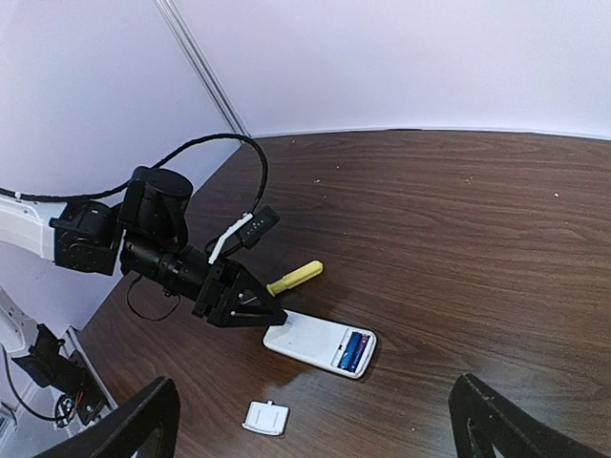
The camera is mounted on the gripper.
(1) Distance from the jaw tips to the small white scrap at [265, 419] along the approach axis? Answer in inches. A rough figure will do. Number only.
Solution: 6
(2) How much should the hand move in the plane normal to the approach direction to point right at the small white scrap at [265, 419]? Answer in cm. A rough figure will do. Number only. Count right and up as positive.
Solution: [-5, -24]
